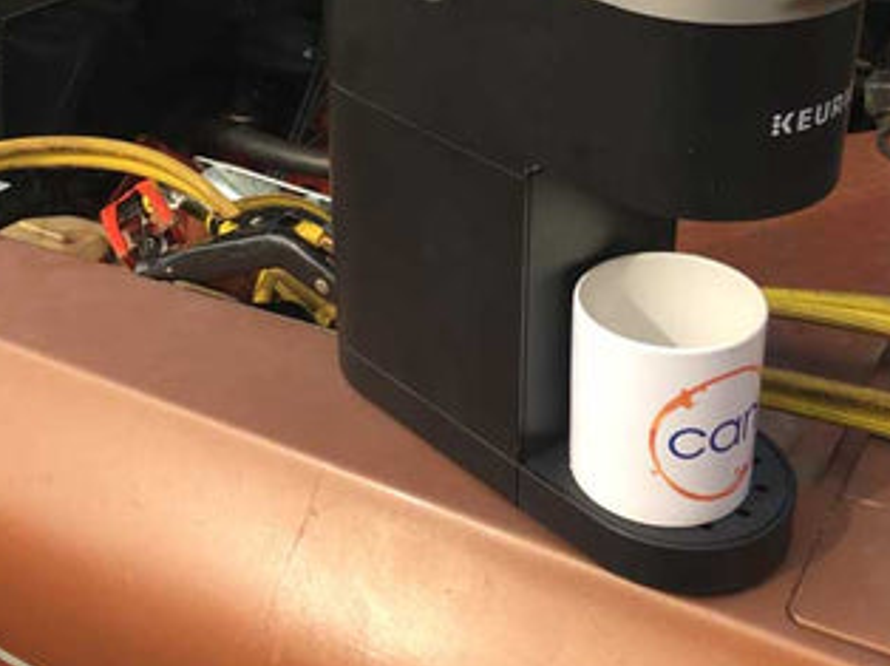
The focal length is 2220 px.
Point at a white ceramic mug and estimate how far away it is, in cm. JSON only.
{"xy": [667, 386], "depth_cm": 92.9}
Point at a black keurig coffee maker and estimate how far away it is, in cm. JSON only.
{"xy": [571, 123], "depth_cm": 93.0}
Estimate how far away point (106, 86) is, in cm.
108.9
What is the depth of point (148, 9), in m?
1.10
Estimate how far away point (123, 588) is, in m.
0.96
